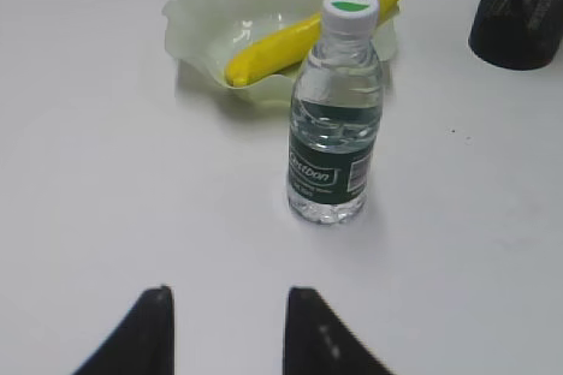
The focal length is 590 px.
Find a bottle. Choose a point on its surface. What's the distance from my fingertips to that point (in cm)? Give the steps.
Where the fingertips would meet: pixel (228, 344), depth ~ 12.0 cm
Bottle: pixel (338, 88), depth ~ 35.0 cm
Forward = object depth - fingertip depth = 35.0 - 12.0 = 23.0 cm
Right of the fingertips ~ 7.0 cm
Down from the fingertips ~ -8.4 cm
Distance = sqrt(forward**2 + right**2 + down**2) = sqrt(23.0**2 + 7.0**2 + (-8.4)**2) = 25.5 cm
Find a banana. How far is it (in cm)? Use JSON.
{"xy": [288, 46], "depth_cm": 53.8}
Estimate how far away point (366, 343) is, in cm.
37.3
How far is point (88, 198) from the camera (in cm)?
46.8
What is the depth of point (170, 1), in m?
0.566
